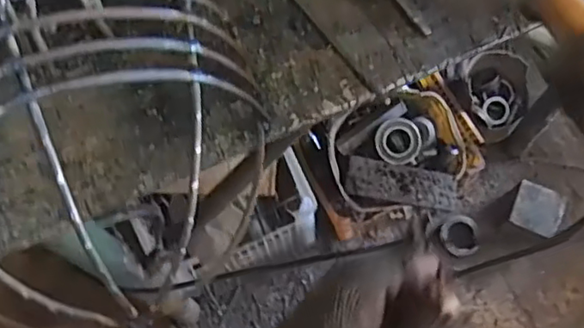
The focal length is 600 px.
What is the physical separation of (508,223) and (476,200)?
11.4 cm

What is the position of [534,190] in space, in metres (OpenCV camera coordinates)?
(0.497, 0.055, 1.206)

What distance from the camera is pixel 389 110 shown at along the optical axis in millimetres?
1151

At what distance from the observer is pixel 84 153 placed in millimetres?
432

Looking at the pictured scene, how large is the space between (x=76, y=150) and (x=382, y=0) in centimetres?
25.7

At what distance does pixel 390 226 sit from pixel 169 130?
2.937 ft

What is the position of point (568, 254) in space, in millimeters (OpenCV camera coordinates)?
(613, 201, 1306)

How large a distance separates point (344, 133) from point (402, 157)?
4.83 inches

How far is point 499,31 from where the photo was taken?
46.2cm

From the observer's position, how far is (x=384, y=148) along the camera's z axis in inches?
45.40

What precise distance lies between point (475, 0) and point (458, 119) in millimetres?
780

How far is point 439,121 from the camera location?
1164mm

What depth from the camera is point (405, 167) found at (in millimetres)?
1133

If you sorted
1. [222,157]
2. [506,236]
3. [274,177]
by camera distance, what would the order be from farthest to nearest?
[506,236] → [274,177] → [222,157]

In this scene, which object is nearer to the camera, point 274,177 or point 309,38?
point 309,38

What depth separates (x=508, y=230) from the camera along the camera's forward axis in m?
1.217

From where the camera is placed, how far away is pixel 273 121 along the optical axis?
437mm

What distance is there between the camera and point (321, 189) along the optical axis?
1232 mm

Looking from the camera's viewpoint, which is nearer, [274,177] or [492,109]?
[274,177]

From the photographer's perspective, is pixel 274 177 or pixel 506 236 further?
pixel 506 236

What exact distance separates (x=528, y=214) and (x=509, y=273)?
142 mm

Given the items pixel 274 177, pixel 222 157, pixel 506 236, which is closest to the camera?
pixel 222 157

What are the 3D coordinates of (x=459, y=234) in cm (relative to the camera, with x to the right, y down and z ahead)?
(35.3, 14.8, 124.9)
